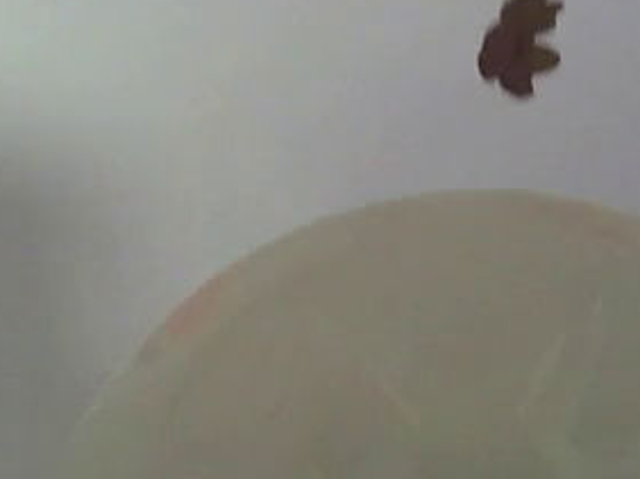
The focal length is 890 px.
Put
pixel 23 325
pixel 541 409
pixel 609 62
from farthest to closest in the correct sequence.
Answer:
1. pixel 23 325
2. pixel 609 62
3. pixel 541 409

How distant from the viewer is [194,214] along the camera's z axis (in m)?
0.350

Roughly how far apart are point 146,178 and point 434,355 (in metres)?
0.269

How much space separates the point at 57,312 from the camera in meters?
0.367

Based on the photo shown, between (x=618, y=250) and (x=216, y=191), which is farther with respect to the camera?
(x=216, y=191)

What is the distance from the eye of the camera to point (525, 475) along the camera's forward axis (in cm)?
7.6

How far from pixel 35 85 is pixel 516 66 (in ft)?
0.562

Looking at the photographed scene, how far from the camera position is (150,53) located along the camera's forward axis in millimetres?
317

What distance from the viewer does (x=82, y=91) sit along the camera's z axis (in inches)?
12.66

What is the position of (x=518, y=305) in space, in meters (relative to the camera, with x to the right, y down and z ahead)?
(0.020, 0.007, 0.086)

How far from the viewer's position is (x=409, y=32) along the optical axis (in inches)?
12.60

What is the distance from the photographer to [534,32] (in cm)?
32.3

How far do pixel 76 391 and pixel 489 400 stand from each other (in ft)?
1.084

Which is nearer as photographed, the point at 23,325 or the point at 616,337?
the point at 616,337

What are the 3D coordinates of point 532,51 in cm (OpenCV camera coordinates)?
(8.0, -7.2, 32.7)

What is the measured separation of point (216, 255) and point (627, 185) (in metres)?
0.172

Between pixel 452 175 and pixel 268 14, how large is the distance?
0.316 ft

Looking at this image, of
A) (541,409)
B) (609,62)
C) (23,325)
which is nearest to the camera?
(541,409)

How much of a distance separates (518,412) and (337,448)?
0.66 inches

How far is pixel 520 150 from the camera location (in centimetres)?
34.8

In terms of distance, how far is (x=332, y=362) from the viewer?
86mm

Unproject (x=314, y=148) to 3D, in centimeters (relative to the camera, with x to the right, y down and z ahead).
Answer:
(-0.1, -3.5, 34.1)
